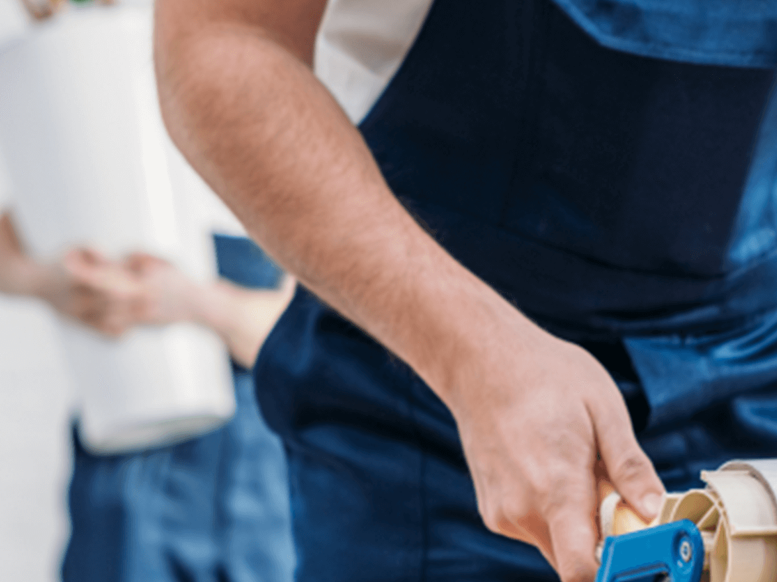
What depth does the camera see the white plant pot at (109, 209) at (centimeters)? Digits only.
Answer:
290.0
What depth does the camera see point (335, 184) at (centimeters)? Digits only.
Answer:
151.1
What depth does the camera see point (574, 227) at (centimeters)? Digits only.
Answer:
171.6
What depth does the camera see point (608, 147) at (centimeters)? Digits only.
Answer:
171.0
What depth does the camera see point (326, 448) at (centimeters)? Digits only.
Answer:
171.4
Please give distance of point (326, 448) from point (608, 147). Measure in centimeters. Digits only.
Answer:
31.8
